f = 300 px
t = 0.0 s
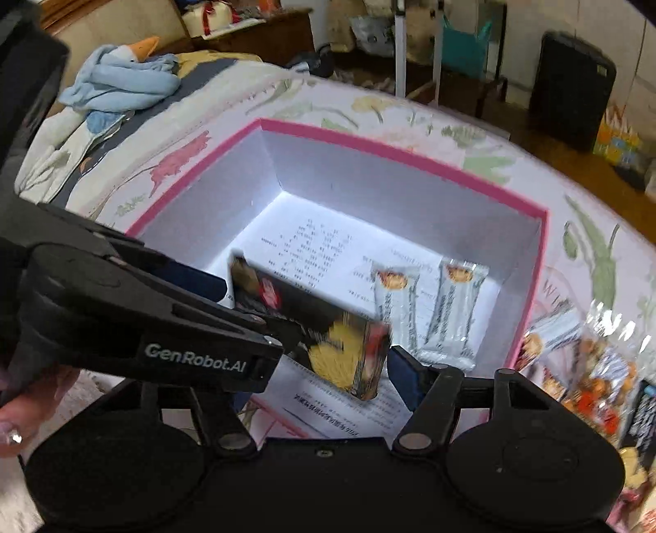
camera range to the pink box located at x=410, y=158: 0.225 m
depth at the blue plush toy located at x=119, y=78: 0.542 m
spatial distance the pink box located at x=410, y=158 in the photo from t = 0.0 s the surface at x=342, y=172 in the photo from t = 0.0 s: 0.079 m
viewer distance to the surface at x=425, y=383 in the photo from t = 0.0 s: 0.101 m
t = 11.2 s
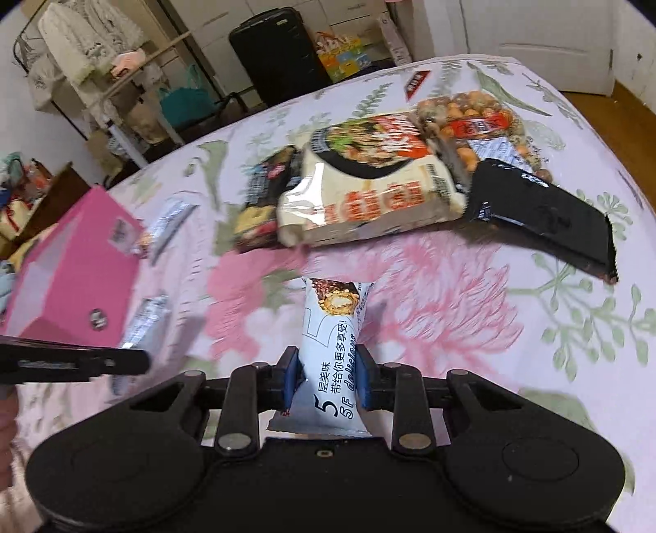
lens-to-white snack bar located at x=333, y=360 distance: 0.130 m
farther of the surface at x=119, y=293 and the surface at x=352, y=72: The surface at x=352, y=72
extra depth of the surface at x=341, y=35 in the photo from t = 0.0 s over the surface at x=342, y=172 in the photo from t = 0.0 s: 0.985 m
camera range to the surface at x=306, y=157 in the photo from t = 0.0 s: 0.295 m
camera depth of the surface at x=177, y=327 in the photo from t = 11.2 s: 0.269 m
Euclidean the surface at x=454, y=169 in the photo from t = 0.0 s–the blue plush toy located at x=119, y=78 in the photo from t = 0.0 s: 0.868 m
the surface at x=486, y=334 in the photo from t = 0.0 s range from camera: 0.234 m
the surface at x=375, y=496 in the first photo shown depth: 0.043 m
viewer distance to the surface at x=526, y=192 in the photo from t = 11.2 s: 0.172 m
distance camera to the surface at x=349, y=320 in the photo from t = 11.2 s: 0.140 m
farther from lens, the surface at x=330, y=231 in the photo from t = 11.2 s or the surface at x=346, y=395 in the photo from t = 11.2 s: The surface at x=330, y=231 in the photo from t = 11.2 s
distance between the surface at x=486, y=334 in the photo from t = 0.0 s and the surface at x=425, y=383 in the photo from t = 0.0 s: 0.168 m
